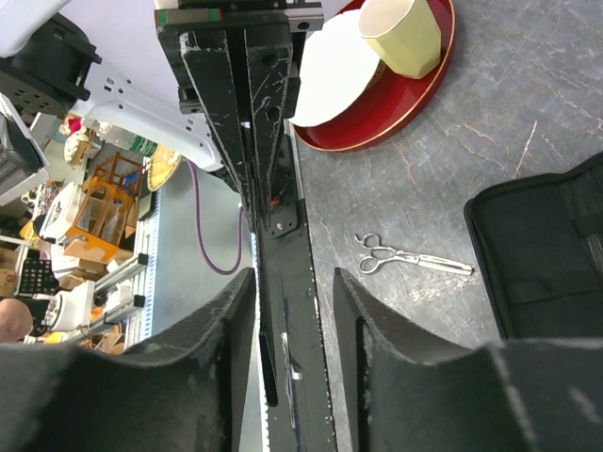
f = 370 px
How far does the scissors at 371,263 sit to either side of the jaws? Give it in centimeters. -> 10.0 to the right
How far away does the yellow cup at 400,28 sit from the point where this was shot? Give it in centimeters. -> 43.4
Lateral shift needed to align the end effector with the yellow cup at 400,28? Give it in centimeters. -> 12.5 to the right
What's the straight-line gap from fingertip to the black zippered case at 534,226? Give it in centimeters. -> 32.3
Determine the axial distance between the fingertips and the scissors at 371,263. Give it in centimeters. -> 20.3
